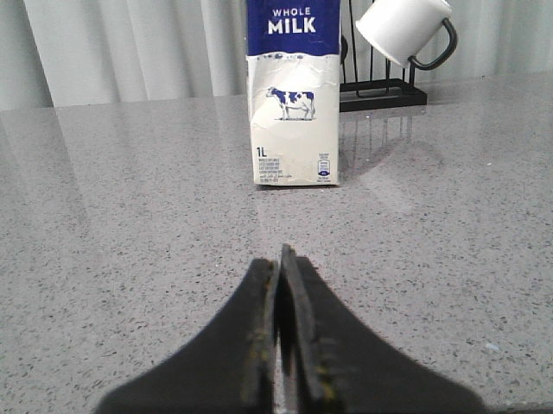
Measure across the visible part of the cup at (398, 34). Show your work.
Physical span: about 11.4 cm
Endpoints: (362, 34), (456, 34)
Span in pixels = 456 - 362 = 94 px
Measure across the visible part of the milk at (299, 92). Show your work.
Physical span: about 7.1 cm
Endpoints: (248, 92), (339, 92)
Span in pixels = 339 - 248 = 91 px
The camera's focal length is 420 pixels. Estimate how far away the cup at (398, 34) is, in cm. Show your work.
Distance = focal length * physical span / span in pixels = 420 * 11.4 / 94 = 50.9 cm
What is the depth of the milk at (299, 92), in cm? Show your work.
Distance = focal length * physical span / span in pixels = 420 * 7.1 / 91 = 32.8 cm
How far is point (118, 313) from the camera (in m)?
0.24
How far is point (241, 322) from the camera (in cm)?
8.2
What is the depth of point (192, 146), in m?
0.51
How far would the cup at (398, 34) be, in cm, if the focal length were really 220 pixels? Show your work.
Distance = focal length * physical span / span in pixels = 220 * 11.4 / 94 = 26.7 cm
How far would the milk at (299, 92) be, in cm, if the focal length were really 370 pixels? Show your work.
Distance = focal length * physical span / span in pixels = 370 * 7.1 / 91 = 28.9 cm
